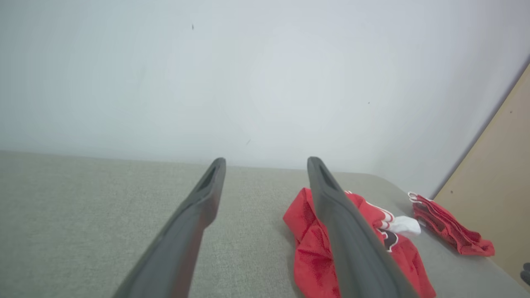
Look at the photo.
<question>The red cloth seen at (x=435, y=217): how wide? Answer in a sentence.</question>
<answer>The real width of the red cloth seen at (x=435, y=217) is roughly 1.9 in.</answer>
<question>Could you estimate how far the red cloth seen at (x=435, y=217) is from the camera? Answer in a sentence.</question>
<answer>The red cloth seen at (x=435, y=217) sits 16.0 in from the camera.</answer>
